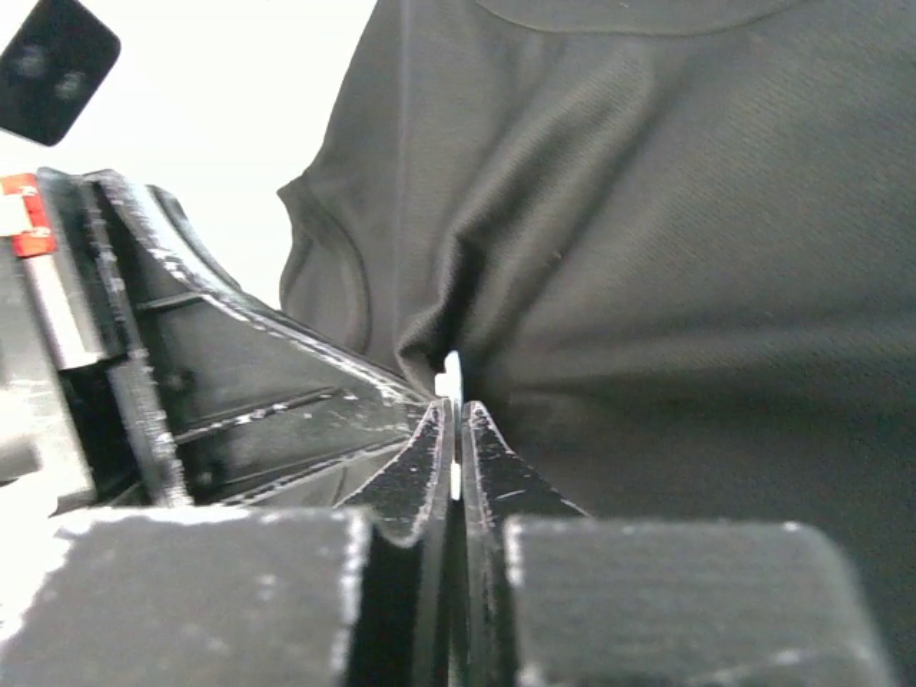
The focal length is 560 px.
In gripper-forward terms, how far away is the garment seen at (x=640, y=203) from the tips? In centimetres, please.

2.9 centimetres

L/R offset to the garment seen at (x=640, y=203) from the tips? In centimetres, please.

4.3 centimetres right

